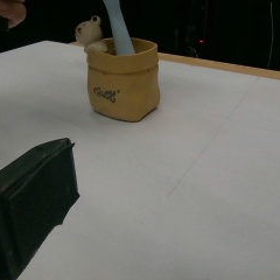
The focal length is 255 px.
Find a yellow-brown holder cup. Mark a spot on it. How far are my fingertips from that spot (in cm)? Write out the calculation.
Where the fingertips would meet: pixel (198, 154), depth ≈ 11.2 cm
Yellow-brown holder cup: pixel (123, 78), depth ≈ 26.0 cm
Forward = object depth − fingertip depth = 26.0 − 11.2 = 14.8 cm
Right of the fingertips ≈ -6.5 cm
Down from the fingertips ≈ -6.9 cm
Straight-line distance = √(forward² + right² + down²) = √(14.8² + (-6.5)² + (-6.9)²) = 17.6 cm
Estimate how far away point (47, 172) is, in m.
0.075
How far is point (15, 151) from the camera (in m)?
0.247
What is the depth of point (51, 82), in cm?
39.4
